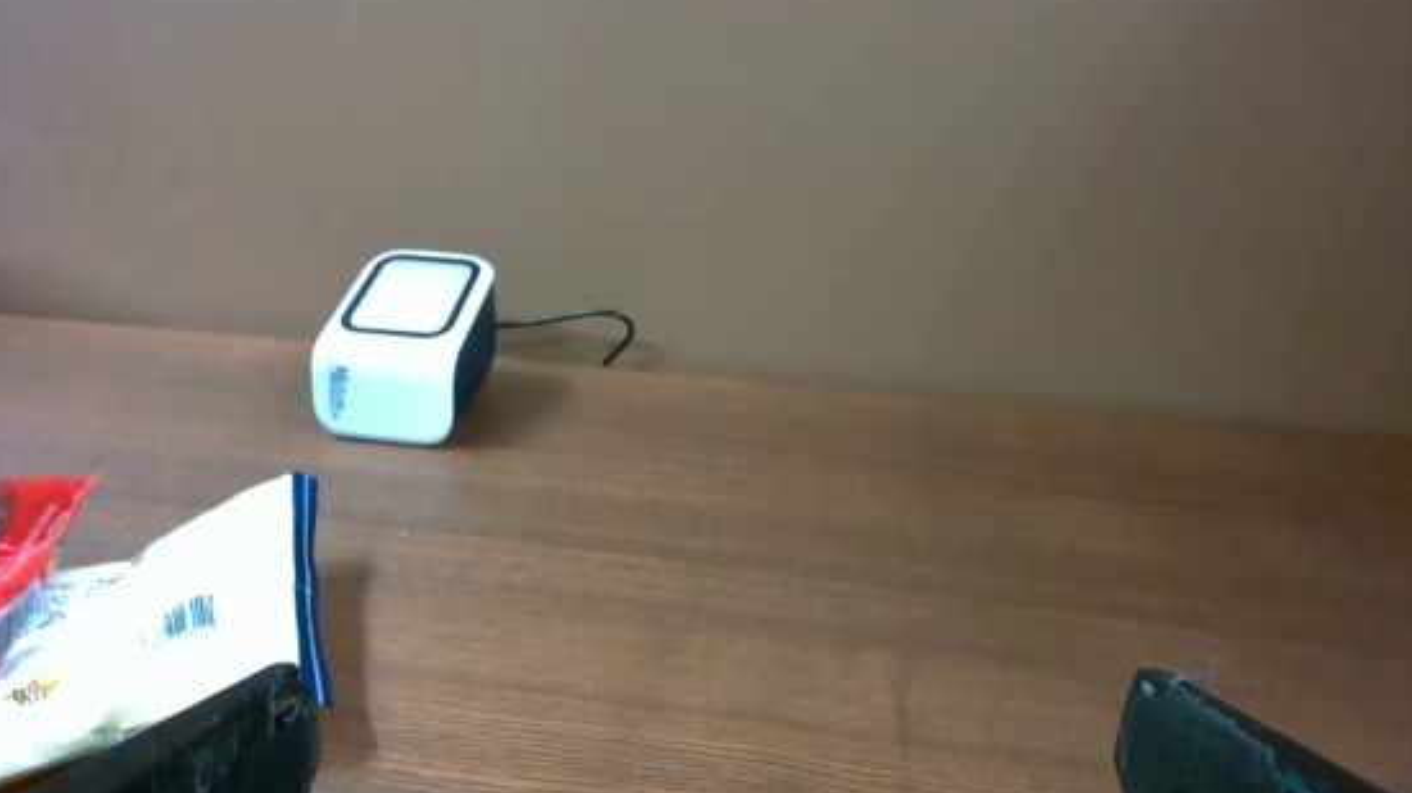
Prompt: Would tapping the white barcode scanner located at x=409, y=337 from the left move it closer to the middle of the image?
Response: Yes

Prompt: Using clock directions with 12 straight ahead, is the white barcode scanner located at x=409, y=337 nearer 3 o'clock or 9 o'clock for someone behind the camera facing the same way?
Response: 9 o'clock

